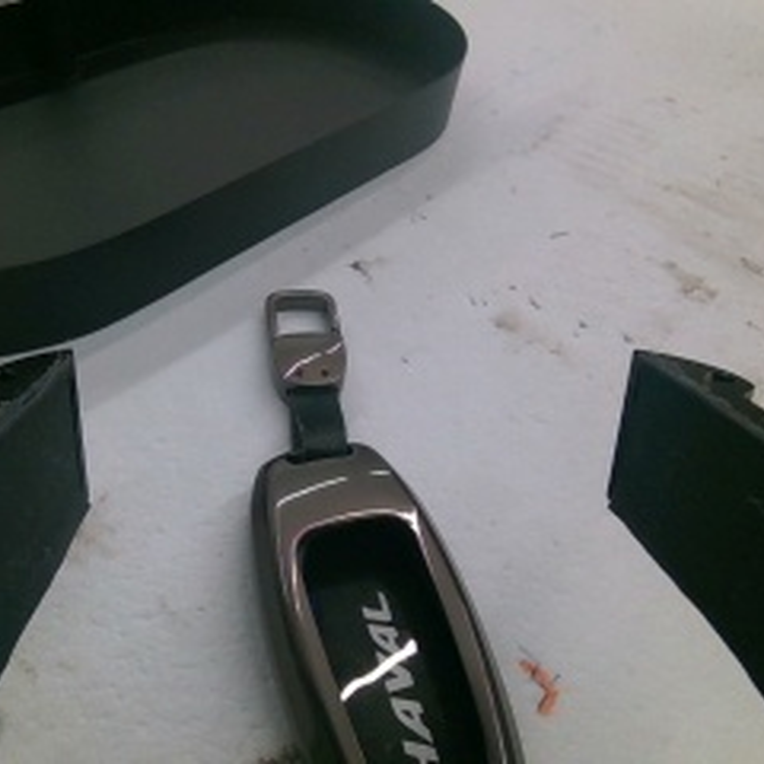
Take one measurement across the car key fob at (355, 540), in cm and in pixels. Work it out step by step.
Actual size ≈ 3.7 cm
Endpoints: (257, 572), (427, 518)
Apparent size = √((427 - 257)² + (572 - 518)²) = 178 px
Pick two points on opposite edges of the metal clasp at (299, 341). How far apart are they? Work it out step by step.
Actual size ≈ 1.9 cm
Endpoints: (273, 345), (339, 336)
Apparent size = √((339 - 273)² + (345 - 336)²) = 67 px
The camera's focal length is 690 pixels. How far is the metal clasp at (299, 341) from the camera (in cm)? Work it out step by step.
Depth = focal length · actual size / apparent size = 690 · 1.9 / 67 = 19.6 cm
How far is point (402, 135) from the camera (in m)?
0.264
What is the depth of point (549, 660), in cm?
14.6
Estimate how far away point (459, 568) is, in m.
0.159
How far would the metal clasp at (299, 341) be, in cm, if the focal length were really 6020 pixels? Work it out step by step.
Depth = focal length · actual size / apparent size = 6020 · 1.9 / 67 = 170.7 cm
